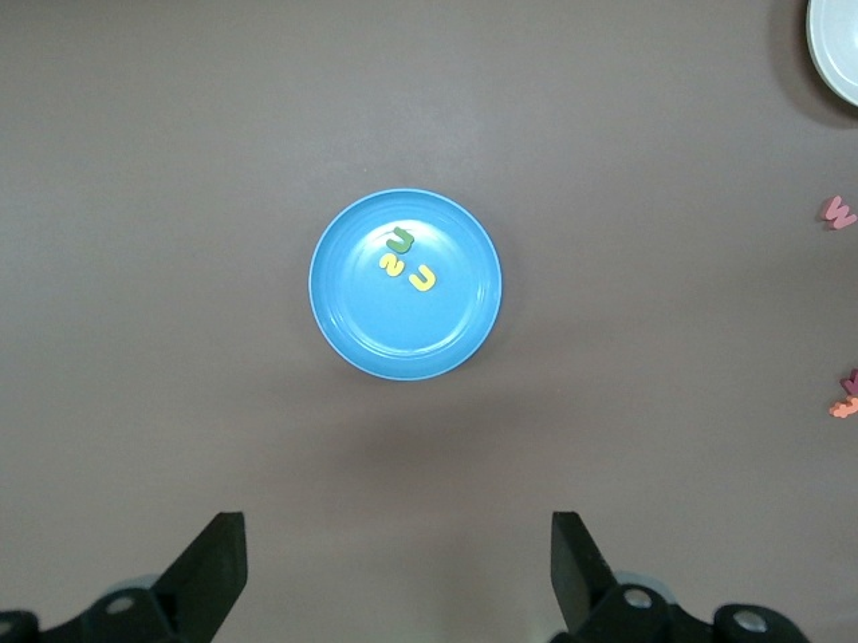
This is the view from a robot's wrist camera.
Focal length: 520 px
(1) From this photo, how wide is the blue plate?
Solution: 19.7 cm
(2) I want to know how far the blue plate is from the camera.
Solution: 55.9 cm
